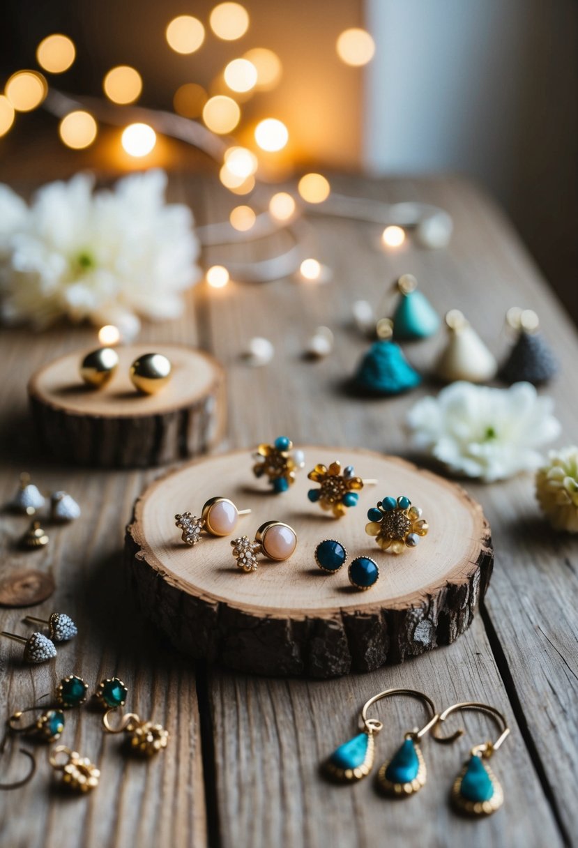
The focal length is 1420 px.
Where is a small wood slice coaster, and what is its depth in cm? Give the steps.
Location: (295, 587)
Edges: (128, 566), (489, 574)
Span in pixels = √((489 - 128)² + (574 - 566)²) = 361 px
Actual span ≈ 10.5 cm
Depth = focal length · actual span / span in pixels = 1420 · 10.5 / 361 = 41.3 cm
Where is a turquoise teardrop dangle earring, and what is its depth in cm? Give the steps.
Location: (475, 770)
Edges: (472, 701), (479, 815)
Span in pixels = √((479 - 472)² + (815 - 701)²) = 114 px
Actual span ≈ 2.9 cm
Depth = focal length · actual span / span in pixels = 1420 · 2.9 / 114 = 36.1 cm
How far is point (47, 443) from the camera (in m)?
0.519
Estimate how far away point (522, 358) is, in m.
0.567
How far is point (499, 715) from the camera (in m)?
0.392
